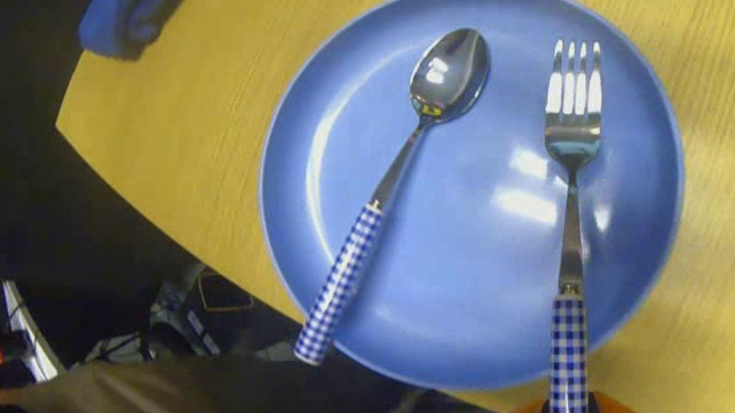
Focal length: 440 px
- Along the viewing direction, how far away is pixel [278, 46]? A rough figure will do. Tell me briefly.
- In camera coordinates, pixel [278, 46] has a depth of 28cm.
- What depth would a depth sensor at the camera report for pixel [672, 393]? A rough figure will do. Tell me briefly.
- Measured from the camera, pixel [672, 393] is 15cm away.
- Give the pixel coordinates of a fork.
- [572, 158]
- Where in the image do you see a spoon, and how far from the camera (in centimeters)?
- [449, 72], 20cm
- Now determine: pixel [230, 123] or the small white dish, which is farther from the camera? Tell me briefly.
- I don't see any small white dish in this image.
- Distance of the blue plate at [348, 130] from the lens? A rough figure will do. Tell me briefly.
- In this image, the depth of the blue plate at [348, 130] is roughly 23cm.
